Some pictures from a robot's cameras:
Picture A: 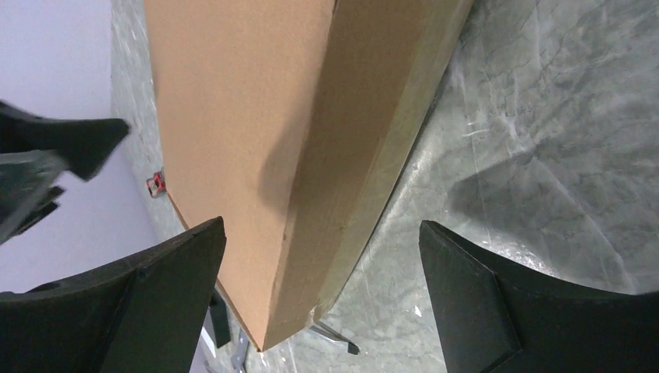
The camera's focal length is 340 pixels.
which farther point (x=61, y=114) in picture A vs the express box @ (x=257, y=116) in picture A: Point (x=61, y=114) in picture A
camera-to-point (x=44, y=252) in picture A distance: 76 centimetres
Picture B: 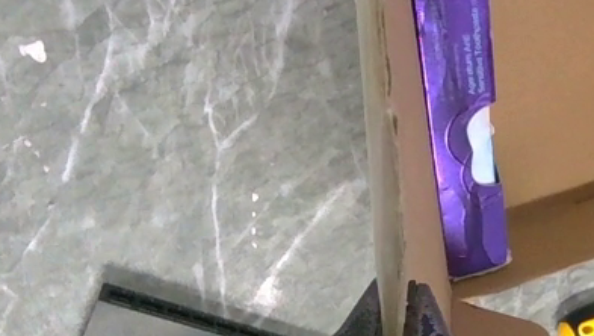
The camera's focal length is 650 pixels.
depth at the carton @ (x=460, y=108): 34 centimetres
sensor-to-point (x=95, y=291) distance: 40 centimetres
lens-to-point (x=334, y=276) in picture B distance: 42 centimetres
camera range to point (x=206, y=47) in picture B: 38 centimetres
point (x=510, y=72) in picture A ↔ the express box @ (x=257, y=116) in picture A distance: 10 centimetres
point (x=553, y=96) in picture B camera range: 40 centimetres
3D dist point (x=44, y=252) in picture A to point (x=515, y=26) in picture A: 100 centimetres
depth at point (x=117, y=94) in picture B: 38 centimetres
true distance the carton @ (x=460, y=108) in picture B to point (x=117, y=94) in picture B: 19 centimetres
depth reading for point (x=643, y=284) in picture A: 11 centimetres
